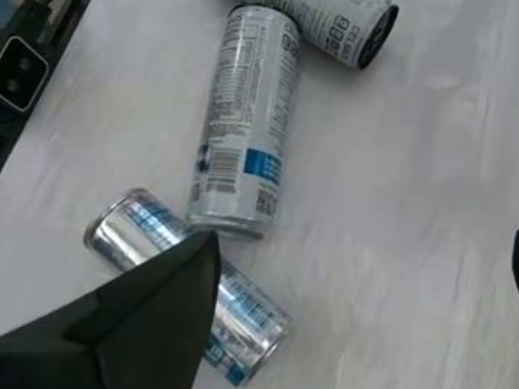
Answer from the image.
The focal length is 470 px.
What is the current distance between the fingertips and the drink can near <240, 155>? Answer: 8.0 inches
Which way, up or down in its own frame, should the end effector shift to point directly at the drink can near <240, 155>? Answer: down
